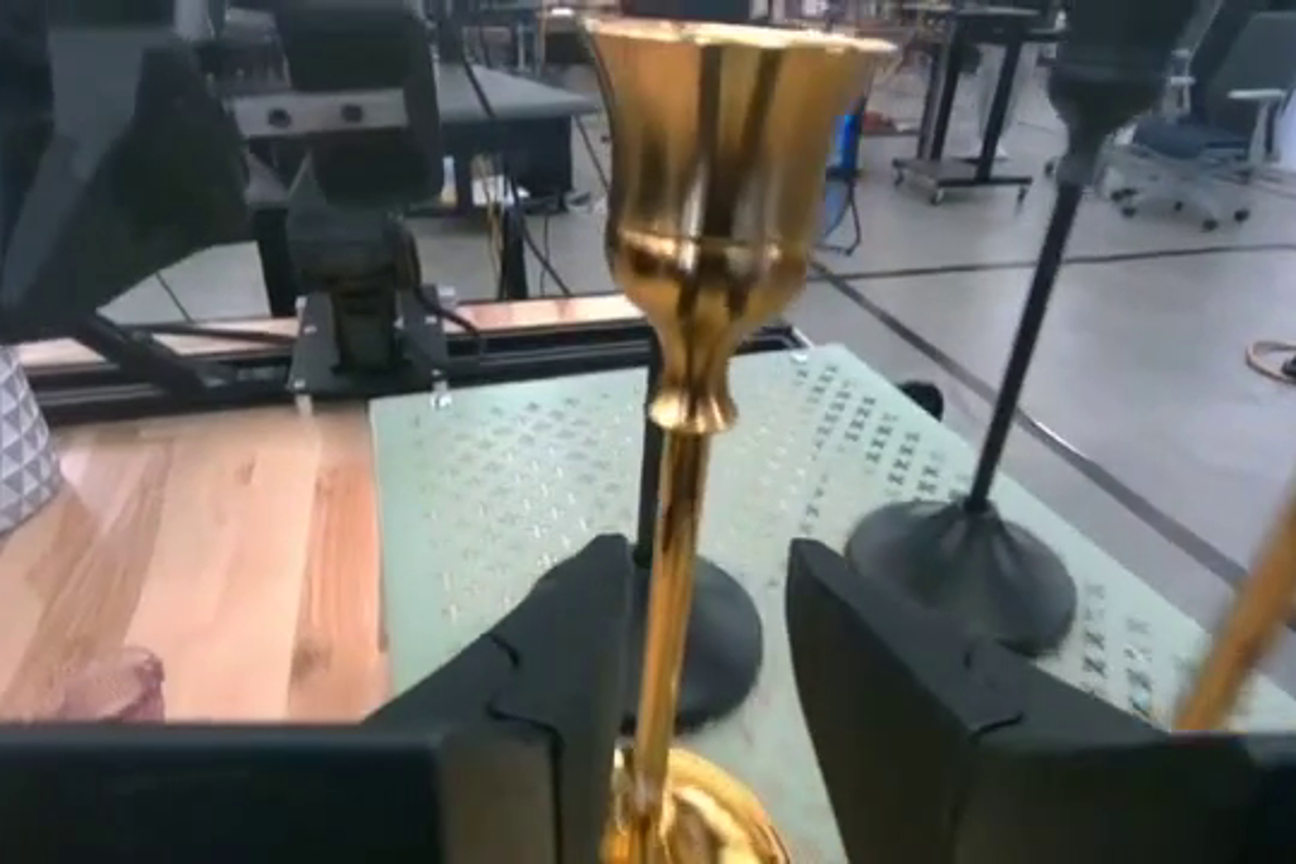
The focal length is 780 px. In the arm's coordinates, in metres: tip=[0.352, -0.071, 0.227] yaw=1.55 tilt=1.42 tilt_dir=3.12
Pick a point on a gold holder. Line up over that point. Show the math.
Gold holder: at (726, 97)
Spot straight below the gripper: (709, 567)
Offset right in the picture ≈ -0.004 m
Offset up in the picture ≈ -0.002 m
Picture right, in the arm's axes = (cos(yaw), sin(yaw)) = (cos(1.55), sin(1.55)) = (0.021, 1.000)
Picture up, in the arm's axes = (-sin(yaw), cos(yaw)) = (-1.000, 0.021)
Move = offset right · picture right + offset up · picture up = -0.004 · (0.021, 1.000) + (-0.002) · (-1.000, 0.021) = (0.002, -0.004) m
New position = tip + move = (0.352, -0.071) + (0.002, -0.004) = (0.354, -0.075) m
Length of the move = √(0.002² + (-0.004)²) = 0.004 m
Lined up before moving (within 0.02 m)? 0.004 < 0.02, so yes
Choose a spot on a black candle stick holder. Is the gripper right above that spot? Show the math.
Black candle stick holder: at (721, 661)
Spot straight below the gripper: (709, 567)
Offset right in the picture ≈ 0.014 m
Offset up in the picture ≈ 0.063 m, ignoring height (the point only appears below the landing spot because of the viewpoint)
Picture right, in the arm's axes = (cos(yaw), sin(yaw)) = (cos(1.55), sin(1.55)) = (0.021, 1.000)
Picture up, in the arm's axes = (-sin(yaw), cos(yaw)) = (-1.000, 0.021)
Move = offset right · picture right + offset up · picture up = 0.014 · (0.021, 1.000) + 0.063 · (-1.000, 0.021) = (-0.063, 0.015) m
New position = tip + move = (0.352, -0.071) + (-0.063, 0.015) = (0.289, -0.056) m
Length of the move = √((-0.063)² + 0.015²) = 0.065 m
Lined up (within 0.02 m)? 0.065 ≥ 0.02, so no
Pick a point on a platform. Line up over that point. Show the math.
Platform: at (507, 466)
Spot straight below the gripper: (709, 567)
Offset right in the picture ≈ -0.056 m
Offset up in the picture ≈ 0.163 m
Picture right, in the arm's axes = (cos(yaw), sin(yaw)) = (cos(1.55), sin(1.55)) = (0.021, 1.000)
Picture up, in the arm's axes = (-sin(yaw), cos(yaw)) = (-1.000, 0.021)
Move = offset right · picture right + offset up · picture up = -0.056 · (0.021, 1.000) + 0.163 · (-1.000, 0.021) = (-0.164, -0.053) m
New position = tip + move = (0.352, -0.071) + (-0.164, -0.053) = (0.188, -0.124) m
Length of the move = √((-0.164)² + (-0.053)²) = 0.172 m
Lined up before moving (within 0.02 m)? 0.172 ≥ 0.02, so no
